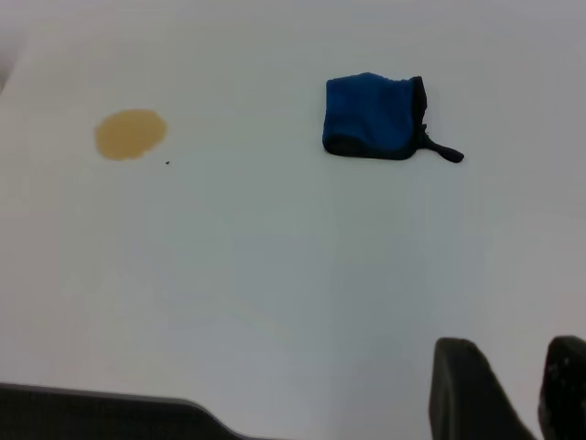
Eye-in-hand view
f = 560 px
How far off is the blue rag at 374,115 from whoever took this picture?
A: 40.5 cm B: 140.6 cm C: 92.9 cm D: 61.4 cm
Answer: D
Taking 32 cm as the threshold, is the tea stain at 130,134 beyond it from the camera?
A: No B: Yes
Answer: B
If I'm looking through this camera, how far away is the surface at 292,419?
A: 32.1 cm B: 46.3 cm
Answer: B
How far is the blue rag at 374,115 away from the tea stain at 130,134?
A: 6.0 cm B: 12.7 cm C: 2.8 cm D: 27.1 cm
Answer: D
